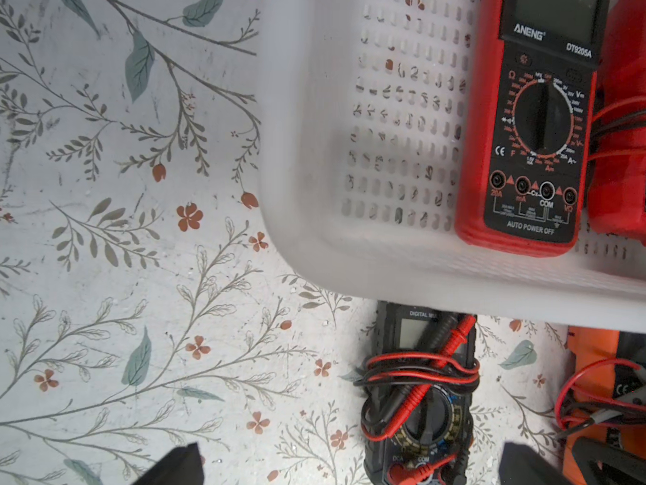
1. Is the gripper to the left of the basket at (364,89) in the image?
yes
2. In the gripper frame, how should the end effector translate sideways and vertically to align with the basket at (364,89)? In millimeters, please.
right: 13 millimeters and up: 99 millimeters
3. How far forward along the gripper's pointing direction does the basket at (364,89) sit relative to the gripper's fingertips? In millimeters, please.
194 millimeters
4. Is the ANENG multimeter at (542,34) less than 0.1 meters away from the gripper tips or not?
no
